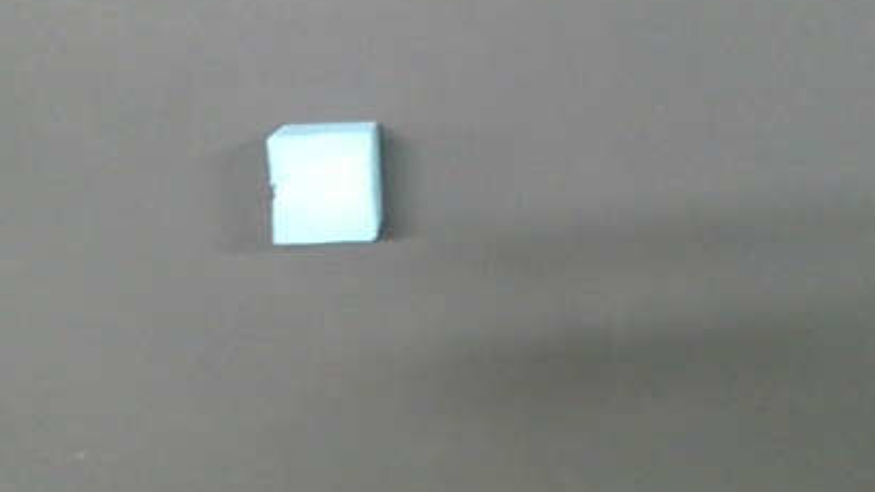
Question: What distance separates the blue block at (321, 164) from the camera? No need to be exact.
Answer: The depth is 0.47 m.

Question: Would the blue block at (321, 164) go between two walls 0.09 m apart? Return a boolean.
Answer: True

